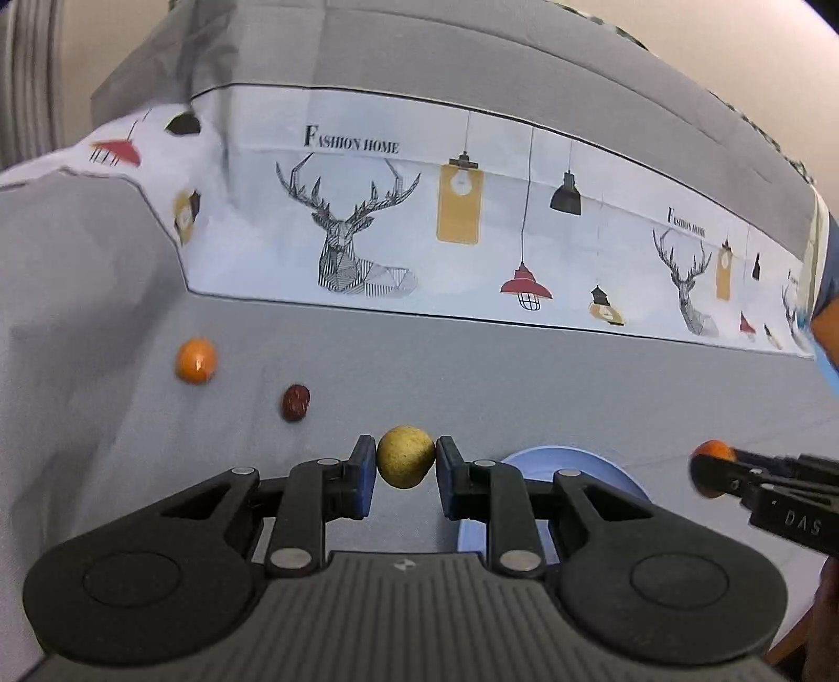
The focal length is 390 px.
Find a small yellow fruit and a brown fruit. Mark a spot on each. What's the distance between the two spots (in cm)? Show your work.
Small yellow fruit: pixel (406, 456), depth ≈ 14.2 cm
Brown fruit: pixel (296, 402), depth ≈ 30.2 cm
Offset across the image ≈ 8.9 cm
Depth offset = 30.2 - 14.2 = 16.0 cm
Straight-line distance = √(offset across the image² + depth offset²) = √(8.9² + 16.0²) = 18.3 cm
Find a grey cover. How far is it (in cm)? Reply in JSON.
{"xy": [524, 378], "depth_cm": 40.3}
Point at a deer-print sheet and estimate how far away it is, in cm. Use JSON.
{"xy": [366, 236], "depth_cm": 48.5}
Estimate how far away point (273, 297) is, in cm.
41.3
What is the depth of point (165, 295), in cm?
32.4
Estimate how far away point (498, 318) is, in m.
0.470
